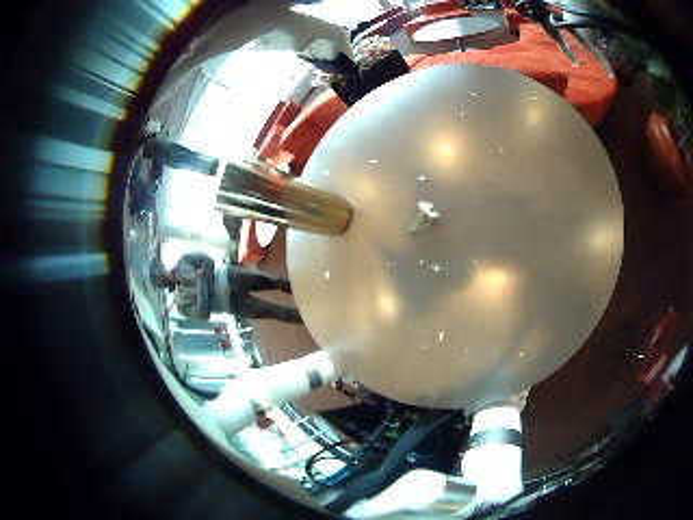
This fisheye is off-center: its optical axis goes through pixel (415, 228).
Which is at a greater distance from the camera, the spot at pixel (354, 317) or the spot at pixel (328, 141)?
The spot at pixel (328, 141).

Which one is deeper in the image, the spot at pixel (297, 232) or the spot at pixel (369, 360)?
The spot at pixel (297, 232).

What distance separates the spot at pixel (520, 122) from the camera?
24.4 centimeters.

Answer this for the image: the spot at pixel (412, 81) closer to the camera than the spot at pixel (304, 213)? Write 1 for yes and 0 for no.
0

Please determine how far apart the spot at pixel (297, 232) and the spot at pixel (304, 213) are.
26.6 centimeters.

